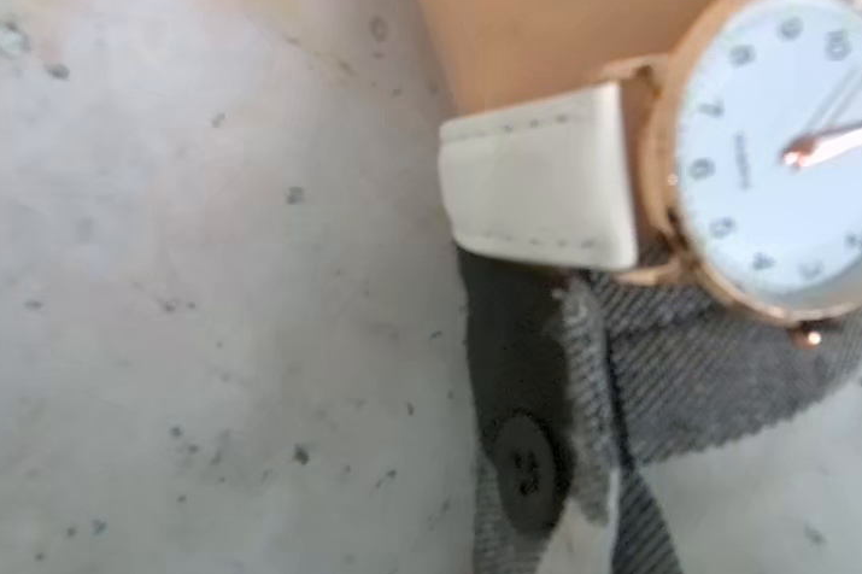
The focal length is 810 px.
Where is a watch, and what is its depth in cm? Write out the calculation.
Pixel: (774, 185)
Edges: (661, 56), (786, 326)
Apparent size = sqrt((786 - 661)^2 + (326 - 56)^2) = 298 px
Physical size: about 2.9 cm
Depth = focal length * physical size / apparent size = 810 * 2.9 / 298 = 7.9 cm
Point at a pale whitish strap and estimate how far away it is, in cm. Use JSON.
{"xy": [533, 164], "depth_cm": 8.8}
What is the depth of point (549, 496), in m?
0.092
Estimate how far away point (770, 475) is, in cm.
8.8
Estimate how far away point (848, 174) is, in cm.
8.2
